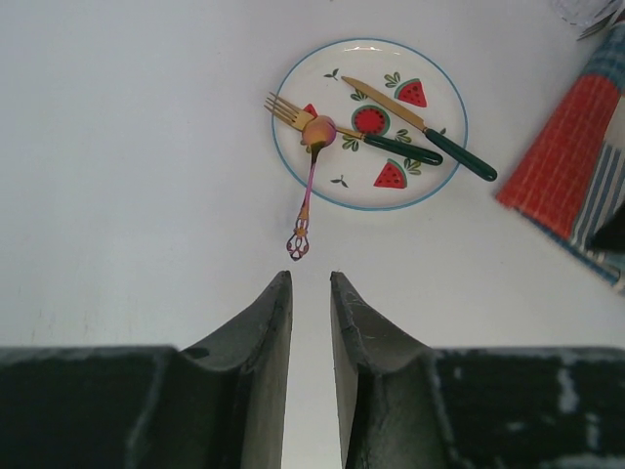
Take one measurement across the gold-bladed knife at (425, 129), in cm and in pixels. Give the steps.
Physical size: about 19.2 cm
Edges: (349, 77), (496, 178)
Apparent size = sqrt((496 - 349)^2 + (178 - 77)^2) = 178 px
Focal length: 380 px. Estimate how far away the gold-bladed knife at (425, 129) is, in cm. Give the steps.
Depth = focal length * physical size / apparent size = 380 * 19.2 / 178 = 41.0 cm
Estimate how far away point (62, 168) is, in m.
0.395
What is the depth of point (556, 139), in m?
0.401
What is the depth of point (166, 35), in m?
0.444
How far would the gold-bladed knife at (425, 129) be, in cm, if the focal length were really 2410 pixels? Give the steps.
Depth = focal length * physical size / apparent size = 2410 * 19.2 / 178 = 260.0 cm
